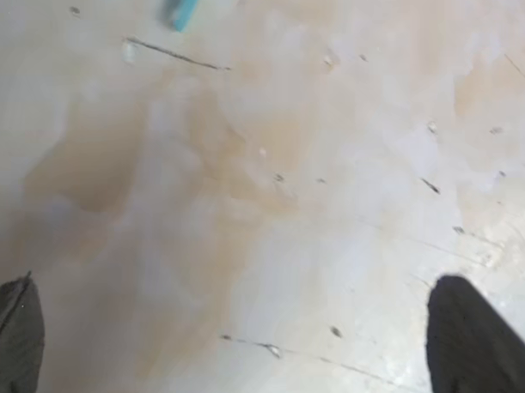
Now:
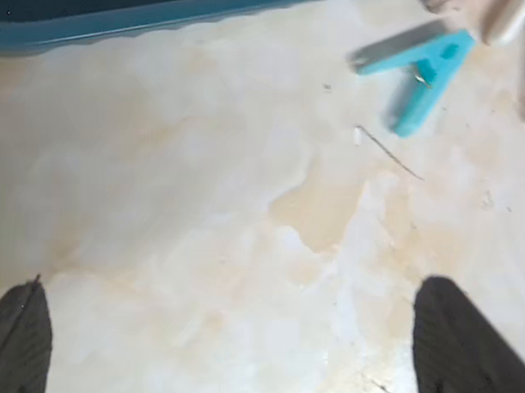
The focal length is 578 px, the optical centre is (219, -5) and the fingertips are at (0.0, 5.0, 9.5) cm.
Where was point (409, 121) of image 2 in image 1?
[185, 5]
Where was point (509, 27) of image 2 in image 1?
out of view
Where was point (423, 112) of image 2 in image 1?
out of view
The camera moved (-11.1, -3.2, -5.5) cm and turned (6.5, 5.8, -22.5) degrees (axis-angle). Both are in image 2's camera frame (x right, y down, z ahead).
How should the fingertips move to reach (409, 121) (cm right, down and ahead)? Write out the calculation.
Match in image 1: (185, 5)
Lens distortion: small
With the camera's turn undone = (185, 5) rotated by (-6.5, -5.8, 22.5) degrees = (113, 44)
Disparity in x = 113 − 409 = -296 px
Pixels from centre = 113 − 219 = -106 px
Depth = (focal length × move right − pixels from centre × move ahead) ÷ disparity = (578 × (-11.1) − (-106) × (-5.5)) ÷ (-296) = (-6415.8 − 583) ÷ (-296) = -6998.8 ÷ (-296) = 23.6 cm
Right of the camera ≈ 7.8 cm
Down from the camera ≈ 4.8 cm
From the fingertips = (right, down, depth) − fingertips = (7.8, 4.8, 23.6) − (0.0, 5.0, 9.5) = (7.8, -0.2, 14.1) cm
Between the fingers? no
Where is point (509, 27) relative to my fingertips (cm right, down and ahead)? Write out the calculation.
Match in image 1: out of view, so can't triangulate
Depth by eye ≈ 26.9 cm
Right of the camera = (x − centre x) × depth ÷ focal length = (509 − 219) × 26.9 ÷ 578 = 13.5 cm
Down from the camera = (y − centre y) × depth ÷ focal length = (27 − (-5)) × 26.9 ÷ 578 = 1.5 cm
From the fingertips = (right, down, depth) − fingertips = (13.5, 1.5, 26.9) − (0.0, 5.0, 9.5) = (13.5, -3.5, 17.4) cm
Between the fingers? no
